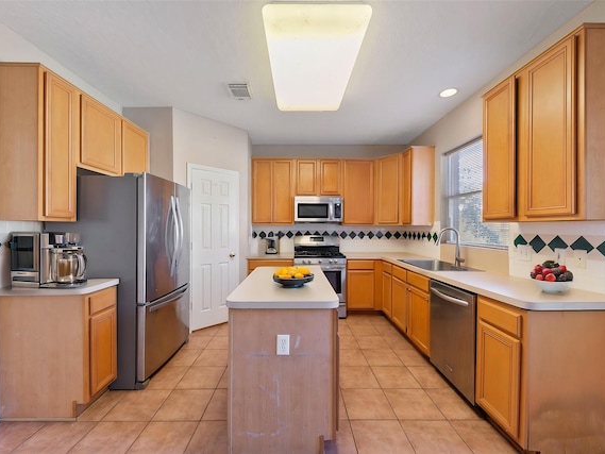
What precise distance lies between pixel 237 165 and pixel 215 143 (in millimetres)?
421

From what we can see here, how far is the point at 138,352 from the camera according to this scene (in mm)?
2345

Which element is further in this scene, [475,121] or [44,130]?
[475,121]

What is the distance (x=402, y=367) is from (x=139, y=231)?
8.63ft

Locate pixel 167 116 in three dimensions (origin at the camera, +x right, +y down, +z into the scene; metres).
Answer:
(-1.57, -1.28, 3.33)

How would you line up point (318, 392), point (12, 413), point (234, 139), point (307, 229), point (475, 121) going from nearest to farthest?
point (318, 392) → point (12, 413) → point (475, 121) → point (234, 139) → point (307, 229)

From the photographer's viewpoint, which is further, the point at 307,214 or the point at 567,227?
the point at 307,214

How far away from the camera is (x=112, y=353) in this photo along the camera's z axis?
2.26 meters

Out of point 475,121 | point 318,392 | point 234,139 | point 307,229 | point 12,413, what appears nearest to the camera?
point 318,392

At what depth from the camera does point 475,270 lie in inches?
112

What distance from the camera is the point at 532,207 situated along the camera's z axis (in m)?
1.93

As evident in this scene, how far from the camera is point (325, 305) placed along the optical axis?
1.56 metres

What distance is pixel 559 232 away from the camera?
201 centimetres

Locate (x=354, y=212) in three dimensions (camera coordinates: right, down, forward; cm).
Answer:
(83, -24, 457)

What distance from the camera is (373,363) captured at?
109 inches

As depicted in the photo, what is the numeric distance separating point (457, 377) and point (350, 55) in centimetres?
249

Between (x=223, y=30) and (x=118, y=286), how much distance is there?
83.4 inches

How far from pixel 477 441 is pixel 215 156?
3.75 m

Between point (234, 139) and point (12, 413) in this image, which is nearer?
point (12, 413)

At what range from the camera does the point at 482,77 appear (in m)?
2.56

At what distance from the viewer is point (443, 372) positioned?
244 cm

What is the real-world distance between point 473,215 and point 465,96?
125cm

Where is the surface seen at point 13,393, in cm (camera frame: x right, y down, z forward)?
(-195, 113, 193)
